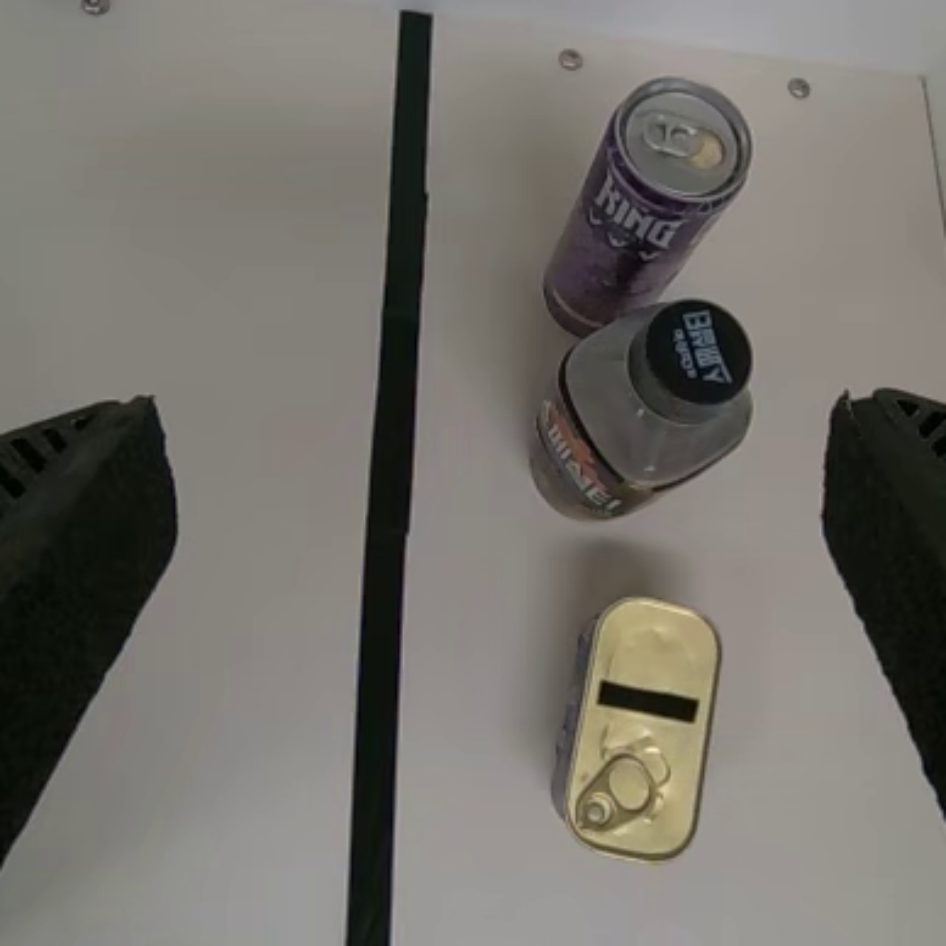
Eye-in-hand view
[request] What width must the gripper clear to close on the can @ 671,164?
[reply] Roughly 53 mm.
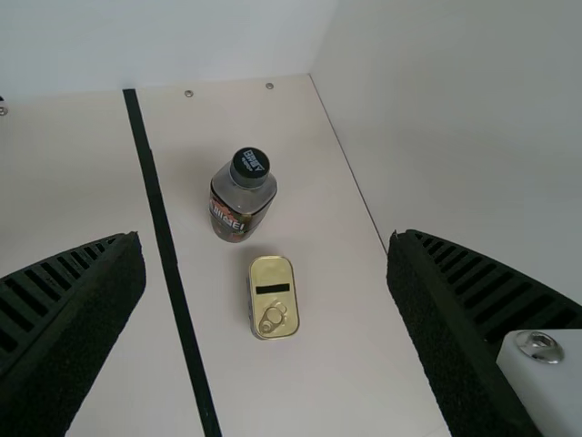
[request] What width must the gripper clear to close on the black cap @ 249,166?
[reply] Roughly 38 mm.
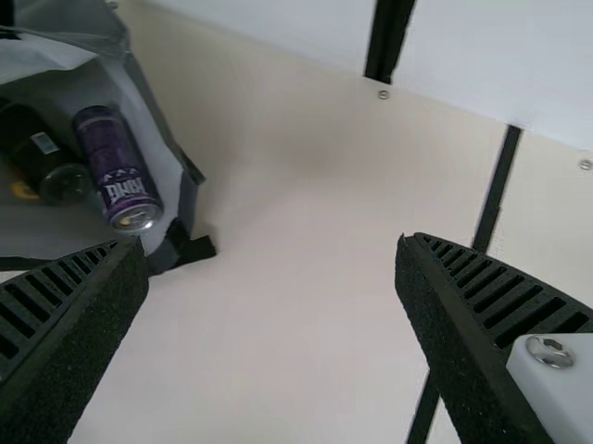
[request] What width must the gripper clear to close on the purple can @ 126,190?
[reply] Roughly 56 mm.
